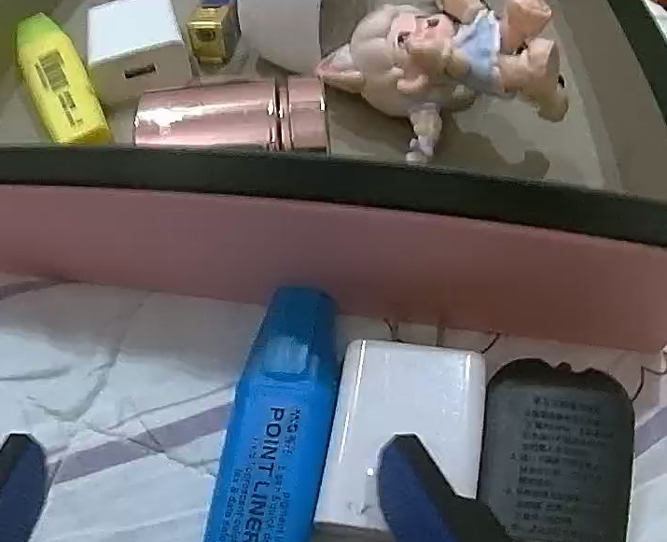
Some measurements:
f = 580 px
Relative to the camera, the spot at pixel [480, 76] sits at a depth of 6.7 in.
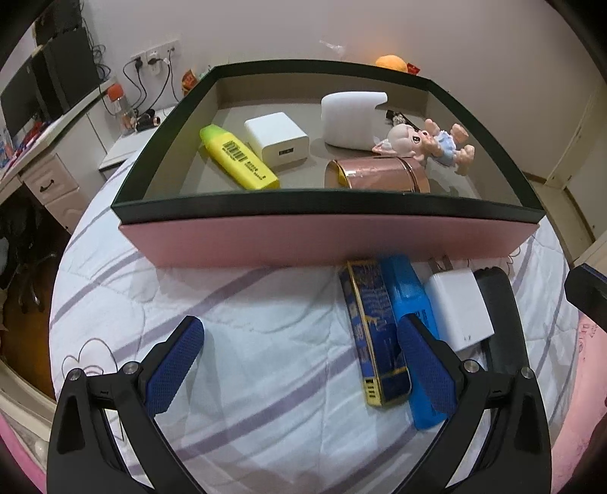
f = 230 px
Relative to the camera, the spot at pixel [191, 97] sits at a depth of 6.5 in.
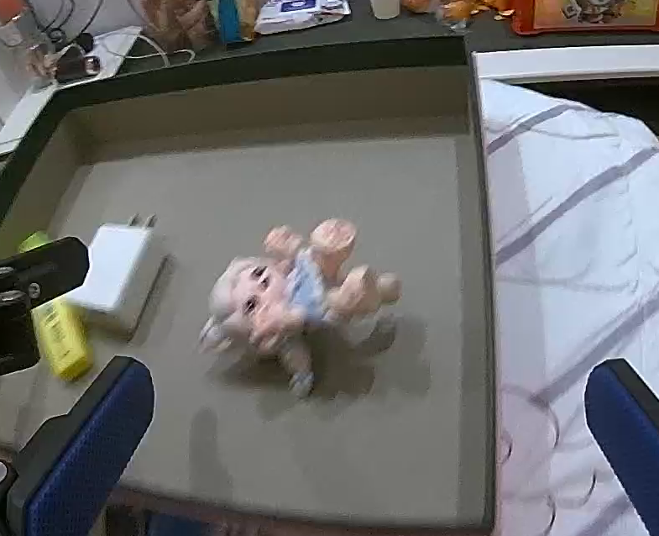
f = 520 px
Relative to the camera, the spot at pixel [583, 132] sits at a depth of 10.5 in.
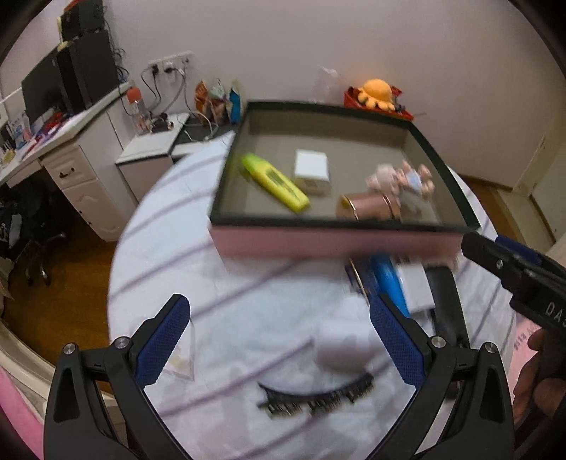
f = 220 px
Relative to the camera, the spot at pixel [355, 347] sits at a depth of 4.9 in.
